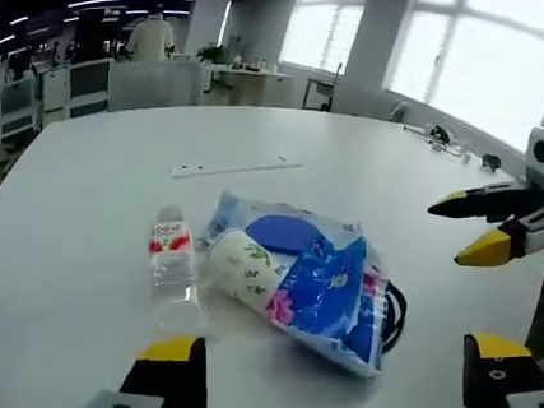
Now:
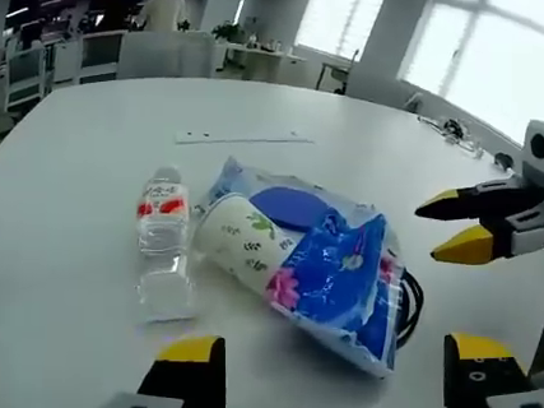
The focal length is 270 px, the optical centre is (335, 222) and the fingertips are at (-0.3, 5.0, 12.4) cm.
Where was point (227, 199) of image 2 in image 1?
[227, 233]
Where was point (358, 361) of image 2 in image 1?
[348, 364]
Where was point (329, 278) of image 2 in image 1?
[319, 296]
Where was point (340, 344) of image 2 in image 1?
[330, 351]
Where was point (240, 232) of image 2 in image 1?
[240, 262]
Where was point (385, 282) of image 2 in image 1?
[370, 295]
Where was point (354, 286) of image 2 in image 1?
[341, 301]
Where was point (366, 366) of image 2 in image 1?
[355, 368]
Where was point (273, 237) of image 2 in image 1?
[268, 265]
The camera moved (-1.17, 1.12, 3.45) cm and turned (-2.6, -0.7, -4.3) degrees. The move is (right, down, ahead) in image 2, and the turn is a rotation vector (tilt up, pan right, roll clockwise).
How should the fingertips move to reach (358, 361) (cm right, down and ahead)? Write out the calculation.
Same point in image 1: (348, 364)
Lens distortion: too large to triangulate
Depth by eye: about 15.9 cm
Right of the camera: about 1.5 cm
Down from the camera: about 9.1 cm
From the fingertips = (right, down, depth) - fingertips = (1.5, 9.1, 15.9) - (-0.3, 5.0, 12.4) = (1.8, 4.1, 3.5) cm
Between the fingers? no
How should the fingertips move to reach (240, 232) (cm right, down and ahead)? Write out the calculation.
Same point in image 1: (240, 262)
Lens distortion: too large to triangulate
Depth by eye: about 19.7 cm
Right of the camera: about -7.3 cm
Down from the camera: about 0.8 cm
From the fingertips = (right, down, depth) - fingertips = (-7.3, 0.8, 19.7) - (-0.3, 5.0, 12.4) = (-7.0, -4.2, 7.3) cm
Between the fingers? no
